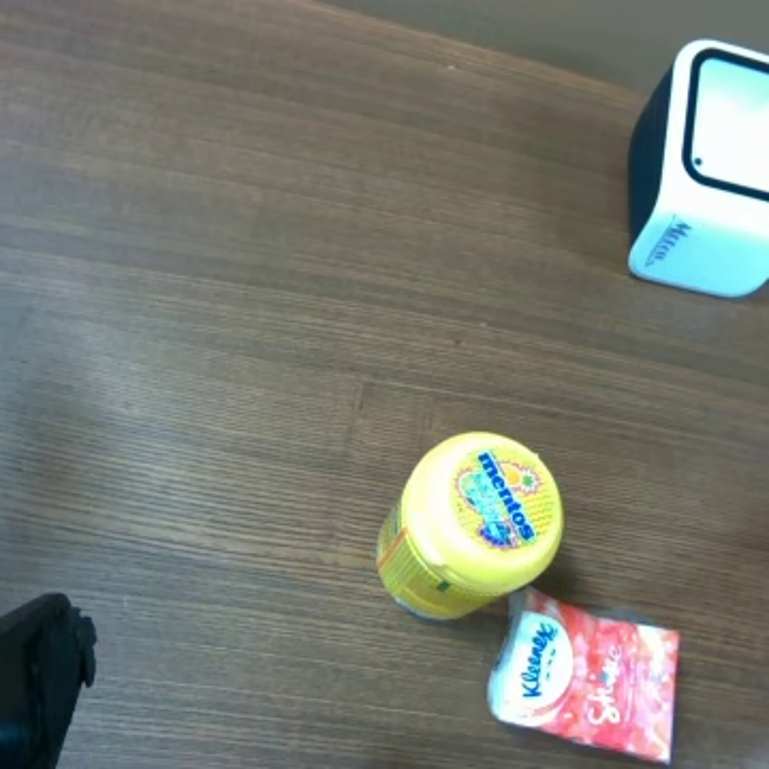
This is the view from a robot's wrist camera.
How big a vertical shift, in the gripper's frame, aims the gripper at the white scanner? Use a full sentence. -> Looking through the wrist camera, the vertical separation between the gripper's forward line and the white scanner is 3.3 centimetres up.
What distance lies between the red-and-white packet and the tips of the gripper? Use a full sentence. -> The separation between the fingertips and the red-and-white packet measures 21.2 centimetres.
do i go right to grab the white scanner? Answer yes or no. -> Yes
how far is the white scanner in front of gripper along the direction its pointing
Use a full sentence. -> Looking down the gripper's axis, the fingertips are behind the white scanner by 34.2 centimetres.
